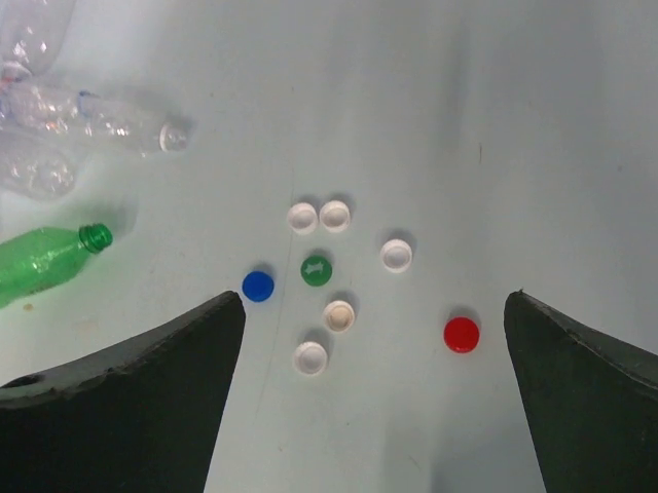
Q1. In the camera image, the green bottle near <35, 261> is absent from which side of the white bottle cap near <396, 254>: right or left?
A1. Right

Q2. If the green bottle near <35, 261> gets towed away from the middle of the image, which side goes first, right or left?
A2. Left

